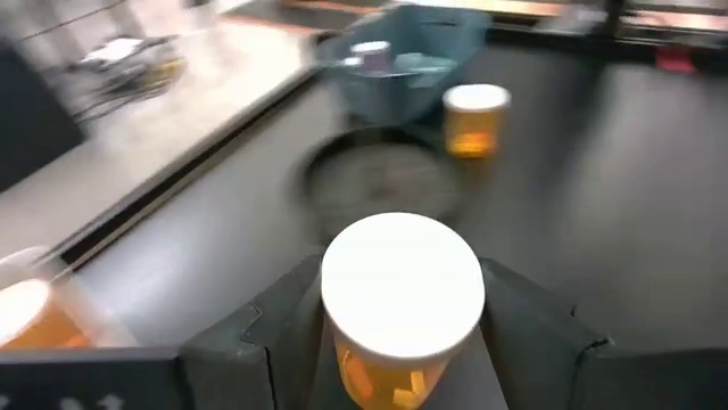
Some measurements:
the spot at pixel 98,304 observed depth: 33.8 cm
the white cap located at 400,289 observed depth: 9.4 cm
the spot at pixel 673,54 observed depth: 49.2 cm
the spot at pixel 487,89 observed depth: 38.2 cm
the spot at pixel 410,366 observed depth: 8.5 cm
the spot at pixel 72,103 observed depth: 234.3 cm
